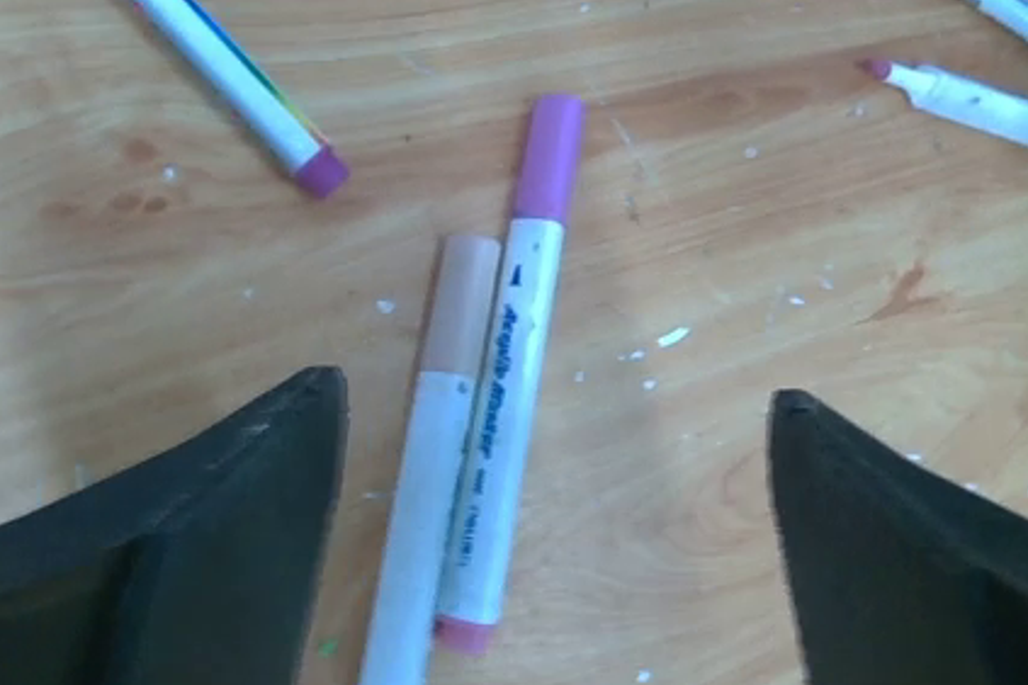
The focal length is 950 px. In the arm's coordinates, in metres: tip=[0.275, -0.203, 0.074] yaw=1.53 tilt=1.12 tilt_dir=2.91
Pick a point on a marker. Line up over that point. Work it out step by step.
Marker: at (484, 516)
Where the gripper would land: (458, 419)
Offset right in the picture ≈ 0.008 m
Offset up in the picture ≈ -0.020 m
Picture right, in the arm's axes = (cos(yaw), sin(yaw)) = (cos(1.53), sin(1.53)) = (0.041, 0.999)
Picture up, in the arm's axes = (-sin(yaw), cos(yaw)) = (-0.999, 0.041)
Move = offset right × picture right + offset up × picture up = 0.008 × (0.041, 0.999) + (-0.020) × (-0.999, 0.041) = (0.020, 0.007) m
New position = tip + move = (0.275, -0.203) + (0.020, 0.007) = (0.295, -0.196) m
Distance to move = √(0.020² + 0.007²) = 0.021 m
Lined up to begin with (within 0.02 m)? 0.021 ≥ 0.02, so no
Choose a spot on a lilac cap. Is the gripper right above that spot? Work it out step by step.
Lilac cap: at (555, 134)
Where the gripper would land: (458, 419)
Offset right in the picture ≈ 0.018 m
Offset up in the picture ≈ 0.064 m
Picture right, in the arm's axes = (cos(yaw), sin(yaw)) = (cos(1.53), sin(1.53)) = (0.041, 0.999)
Picture up, in the arm's axes = (-sin(yaw), cos(yaw)) = (-0.999, 0.041)
Move = offset right × picture right + offset up × picture up = 0.018 × (0.041, 0.999) + 0.064 × (-0.999, 0.041) = (-0.063, 0.021) m
New position = tip + move = (0.275, -0.203) + (-0.063, 0.021) = (0.212, -0.182) m
Distance to move = √((-0.063)² + 0.021²) = 0.066 m
Lined up (within 0.02 m)? 0.066 ≥ 0.02, so no
